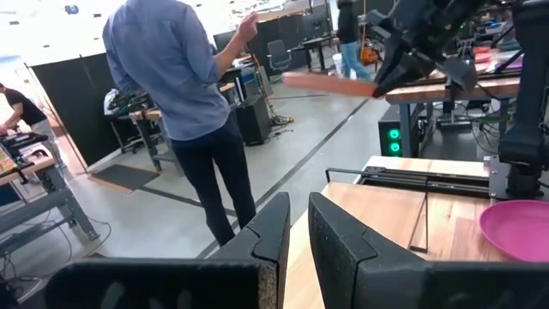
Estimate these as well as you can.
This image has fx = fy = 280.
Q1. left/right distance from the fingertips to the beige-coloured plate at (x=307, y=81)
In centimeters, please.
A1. 4 right

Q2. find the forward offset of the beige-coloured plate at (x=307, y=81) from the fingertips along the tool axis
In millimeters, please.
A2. 338

